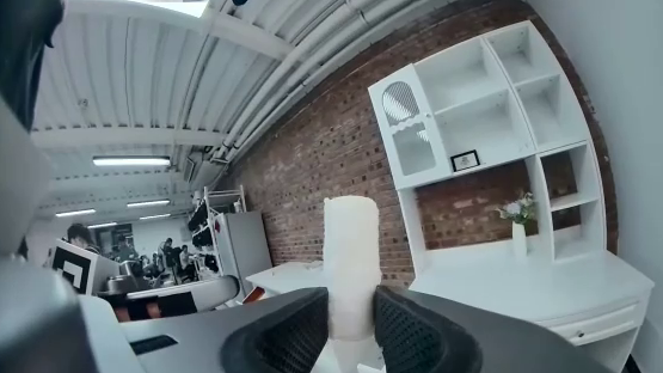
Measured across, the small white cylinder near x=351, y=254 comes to 3.2 centimetres.
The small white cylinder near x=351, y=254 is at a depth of 9.8 centimetres.
